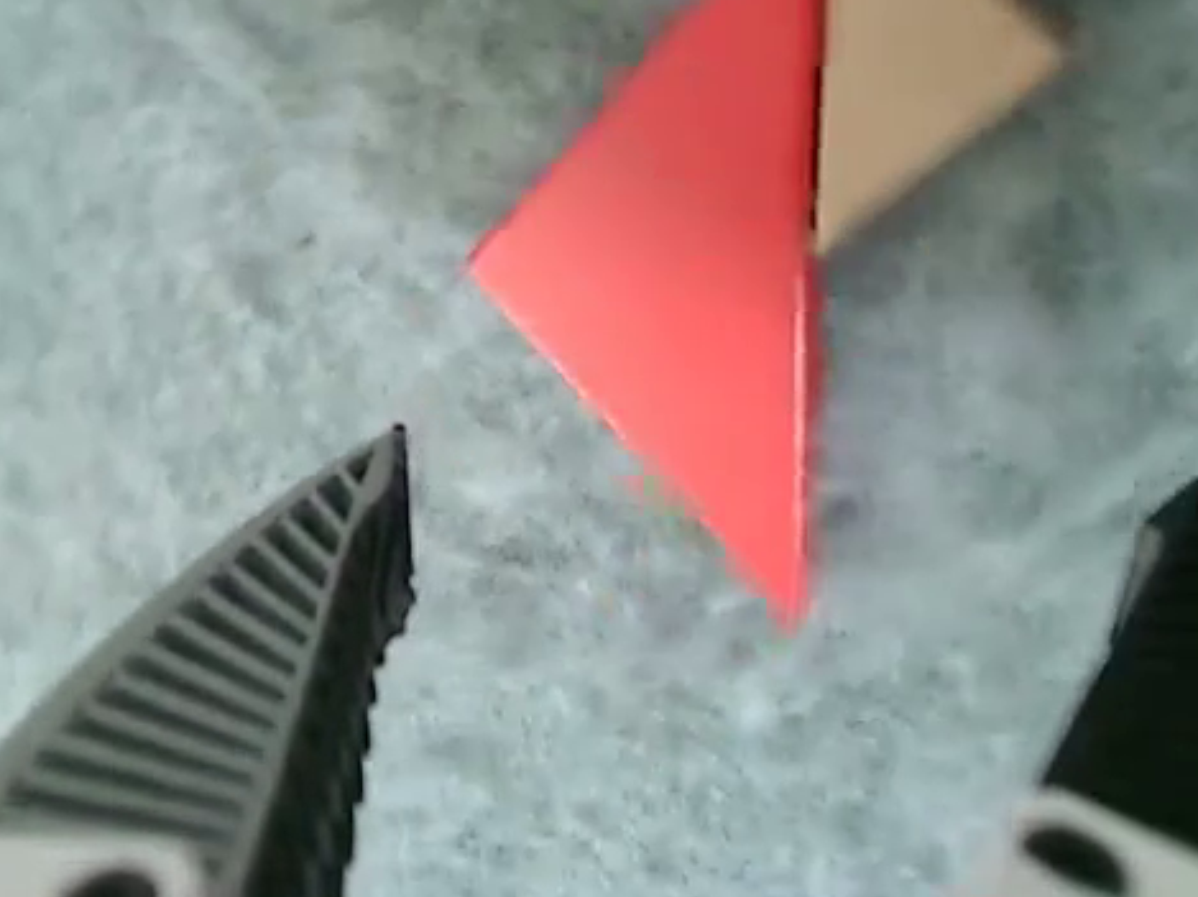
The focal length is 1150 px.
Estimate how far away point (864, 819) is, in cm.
17.4
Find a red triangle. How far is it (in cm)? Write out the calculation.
Pixel: (690, 300)
Edges: (481, 243), (813, 254)
Size in pixels = √((813 - 481)² + (254 - 243)²) = 332 px
Real size ≈ 4.6 cm
Depth = focal length × real size / size in pixels = 1150 × 4.6 / 332 = 15.9 cm
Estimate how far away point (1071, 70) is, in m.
0.127
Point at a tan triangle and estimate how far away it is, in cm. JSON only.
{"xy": [920, 44], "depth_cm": 12.6}
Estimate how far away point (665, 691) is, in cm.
18.2
